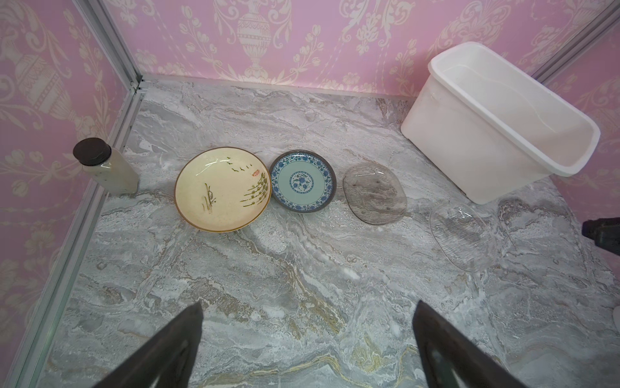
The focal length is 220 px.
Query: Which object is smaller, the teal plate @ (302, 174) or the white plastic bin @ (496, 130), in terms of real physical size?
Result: the teal plate
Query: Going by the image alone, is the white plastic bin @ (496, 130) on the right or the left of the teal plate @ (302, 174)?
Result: right
